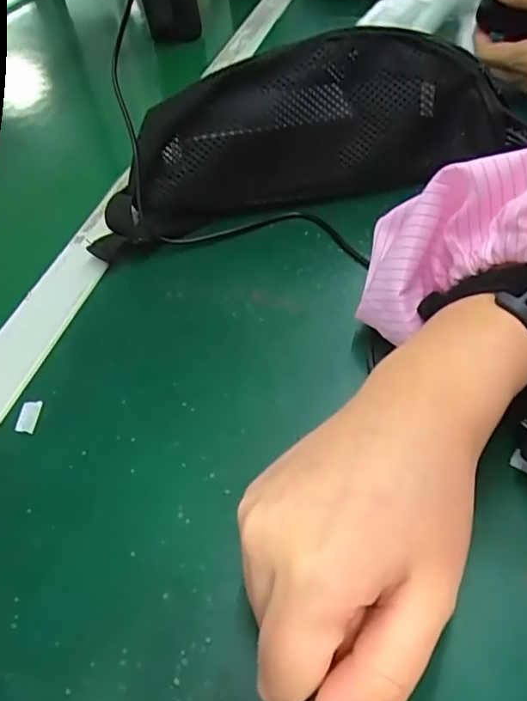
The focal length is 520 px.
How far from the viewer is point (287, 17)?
675 mm

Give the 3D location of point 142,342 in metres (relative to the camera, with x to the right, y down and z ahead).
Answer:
(-0.073, -0.005, 0.318)

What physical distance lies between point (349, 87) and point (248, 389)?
0.228 metres

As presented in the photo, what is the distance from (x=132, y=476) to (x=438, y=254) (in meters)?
0.195

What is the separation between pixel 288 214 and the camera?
0.388 meters

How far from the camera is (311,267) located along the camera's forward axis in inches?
13.71

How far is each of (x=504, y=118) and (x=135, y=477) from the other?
0.356m

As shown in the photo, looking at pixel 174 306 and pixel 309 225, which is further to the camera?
pixel 309 225

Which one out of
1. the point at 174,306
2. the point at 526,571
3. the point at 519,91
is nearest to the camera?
the point at 526,571

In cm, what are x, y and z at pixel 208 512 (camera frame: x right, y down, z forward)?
(-2.5, 7.4, 24.0)

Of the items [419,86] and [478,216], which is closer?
[478,216]

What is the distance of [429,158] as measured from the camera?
39.0 centimetres

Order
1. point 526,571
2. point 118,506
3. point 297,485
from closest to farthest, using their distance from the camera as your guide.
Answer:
point 297,485
point 526,571
point 118,506

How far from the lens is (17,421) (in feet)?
0.930

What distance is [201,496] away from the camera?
0.245 metres

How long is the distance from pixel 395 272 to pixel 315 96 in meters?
0.179

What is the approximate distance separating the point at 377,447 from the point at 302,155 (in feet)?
0.884

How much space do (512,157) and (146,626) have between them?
10.05 inches

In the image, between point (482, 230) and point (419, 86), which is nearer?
point (482, 230)

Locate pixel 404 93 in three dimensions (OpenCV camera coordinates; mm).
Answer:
(98, -179, 362)

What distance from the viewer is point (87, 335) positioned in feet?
1.066

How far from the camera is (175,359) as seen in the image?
0.306 m

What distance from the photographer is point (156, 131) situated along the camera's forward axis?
14.13 inches
